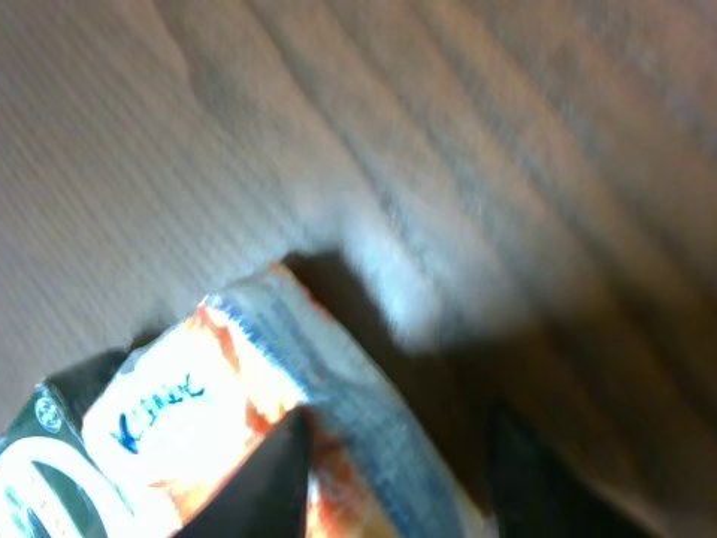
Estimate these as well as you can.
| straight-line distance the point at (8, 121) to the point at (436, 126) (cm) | 12.5 |
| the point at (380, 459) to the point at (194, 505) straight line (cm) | 4.1 |
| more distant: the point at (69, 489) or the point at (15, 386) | point at (15, 386) |
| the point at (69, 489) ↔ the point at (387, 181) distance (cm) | 10.3 |
